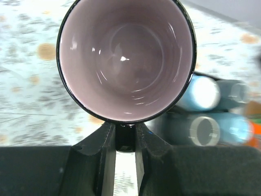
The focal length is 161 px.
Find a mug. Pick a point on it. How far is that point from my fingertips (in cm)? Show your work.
Where the fingertips would meet: at (125, 118), depth ~ 14.9 cm
Mug: at (127, 57), depth ~ 14.3 cm
Ahead = object depth - fingertip depth = 14.3 - 14.9 = -0.6 cm
Right of the fingertips ~ 0.1 cm
Down from the fingertips ~ -5.6 cm
Distance = sqrt(ahead**2 + right**2 + down**2) = sqrt((-0.6)**2 + 0.1**2 + (-5.6)**2) = 5.6 cm
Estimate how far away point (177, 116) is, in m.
0.397
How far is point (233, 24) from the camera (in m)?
0.551
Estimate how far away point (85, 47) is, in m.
0.121
